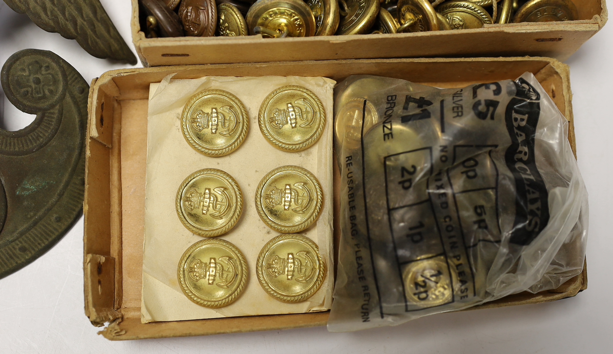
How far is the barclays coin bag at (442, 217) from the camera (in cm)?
19.9
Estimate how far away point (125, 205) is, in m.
0.229
